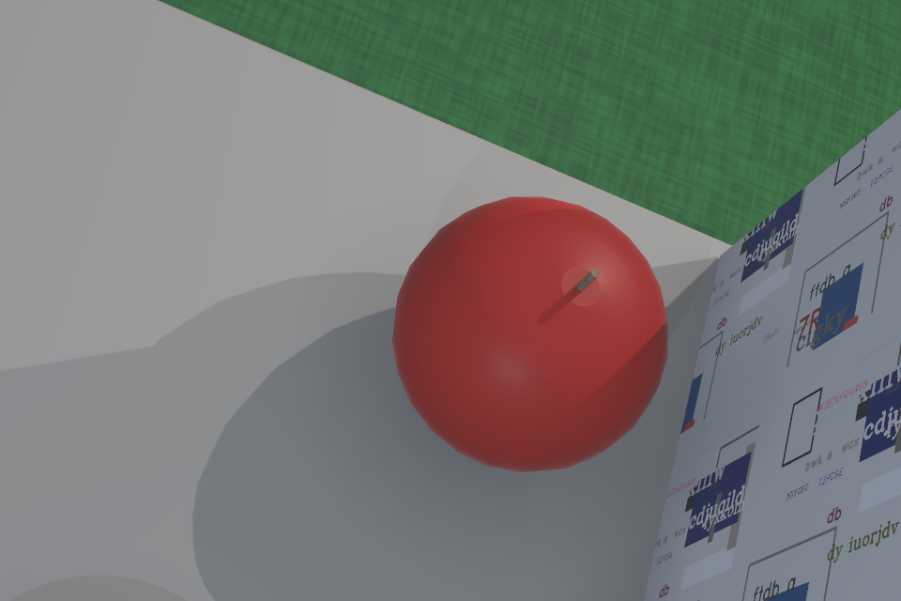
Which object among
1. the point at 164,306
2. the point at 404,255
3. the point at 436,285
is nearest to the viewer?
the point at 436,285

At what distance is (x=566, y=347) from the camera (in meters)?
0.432

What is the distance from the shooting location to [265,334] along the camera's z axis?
1.590 ft

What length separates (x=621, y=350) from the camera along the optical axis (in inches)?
17.31

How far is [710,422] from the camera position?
1.640ft

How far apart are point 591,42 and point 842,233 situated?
94.4 centimetres

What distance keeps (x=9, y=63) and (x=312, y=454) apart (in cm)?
15.7

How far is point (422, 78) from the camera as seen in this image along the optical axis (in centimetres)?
130.7

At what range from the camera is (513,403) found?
43.5cm

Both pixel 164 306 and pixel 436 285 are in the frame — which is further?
pixel 164 306

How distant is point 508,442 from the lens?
0.445 metres

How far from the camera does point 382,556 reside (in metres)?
0.471

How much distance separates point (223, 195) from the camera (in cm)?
49.8

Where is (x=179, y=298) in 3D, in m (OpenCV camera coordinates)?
(-0.084, -0.001, 0.480)

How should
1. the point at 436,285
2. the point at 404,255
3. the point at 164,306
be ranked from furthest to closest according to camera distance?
the point at 404,255 → the point at 164,306 → the point at 436,285

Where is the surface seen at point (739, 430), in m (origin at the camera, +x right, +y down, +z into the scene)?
(0.089, 0.040, 0.475)

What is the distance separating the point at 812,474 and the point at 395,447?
0.134 meters

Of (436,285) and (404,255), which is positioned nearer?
(436,285)

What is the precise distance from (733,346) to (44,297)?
220mm

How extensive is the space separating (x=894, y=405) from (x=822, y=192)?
116mm

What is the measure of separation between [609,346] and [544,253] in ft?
0.106

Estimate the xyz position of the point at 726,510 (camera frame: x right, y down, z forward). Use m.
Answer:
(0.082, 0.063, 0.460)
